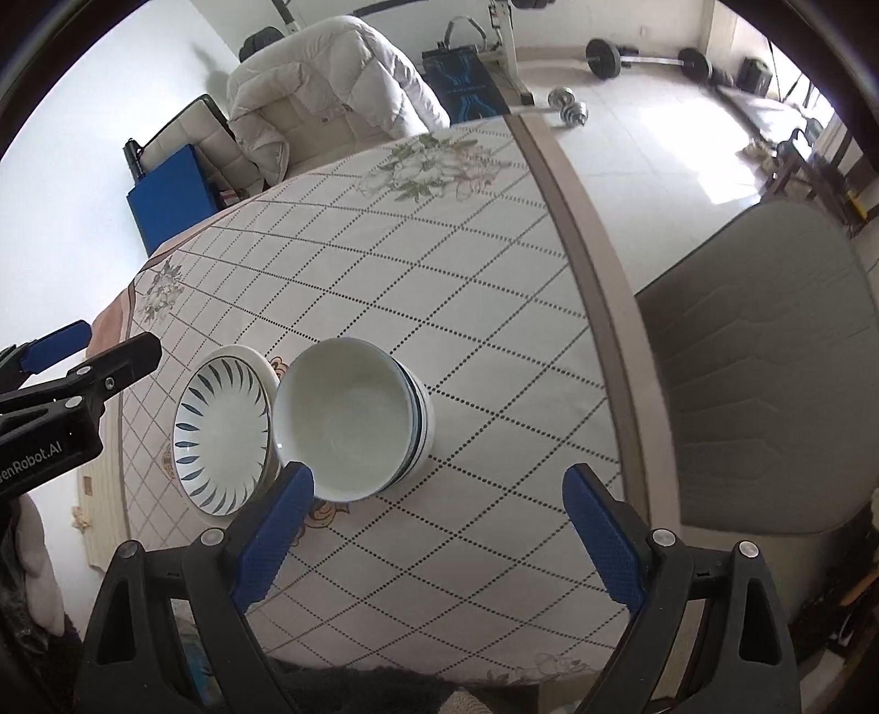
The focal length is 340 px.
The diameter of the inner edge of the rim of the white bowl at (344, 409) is 10.6 cm.
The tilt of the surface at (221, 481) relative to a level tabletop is 13 degrees.
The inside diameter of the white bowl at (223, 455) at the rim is 17.6 cm.
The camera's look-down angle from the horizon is 70 degrees.
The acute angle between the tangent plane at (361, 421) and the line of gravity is 75 degrees.
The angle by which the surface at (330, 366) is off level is 64 degrees.
